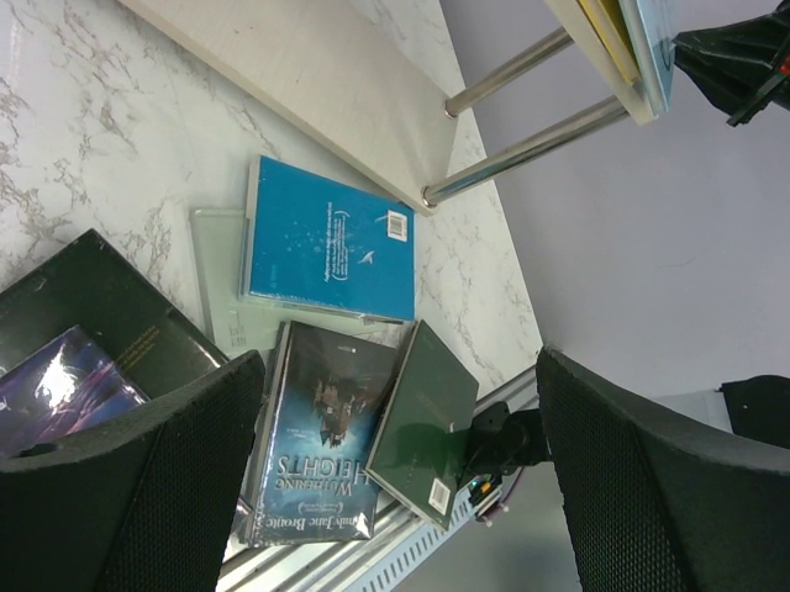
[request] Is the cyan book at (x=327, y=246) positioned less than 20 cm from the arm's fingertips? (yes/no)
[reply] no
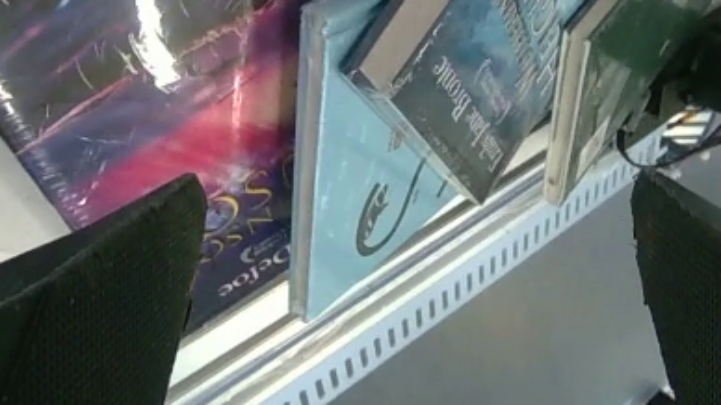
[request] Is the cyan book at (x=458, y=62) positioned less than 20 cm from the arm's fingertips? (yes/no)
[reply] yes
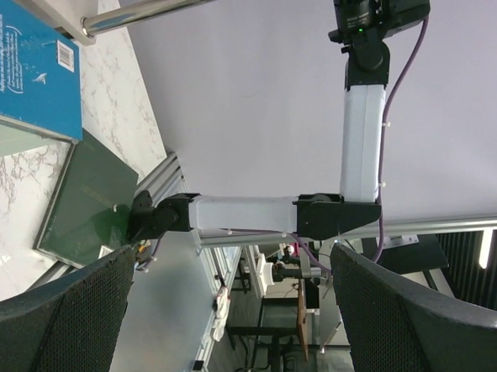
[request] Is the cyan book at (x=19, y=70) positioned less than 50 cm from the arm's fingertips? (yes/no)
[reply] yes
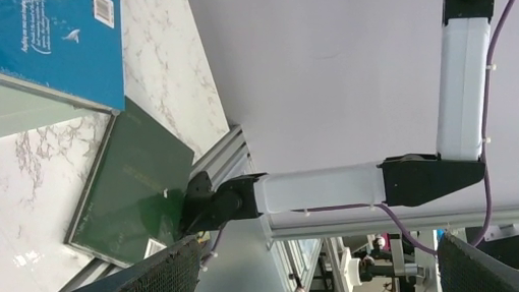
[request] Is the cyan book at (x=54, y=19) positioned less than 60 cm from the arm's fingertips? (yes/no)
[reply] yes
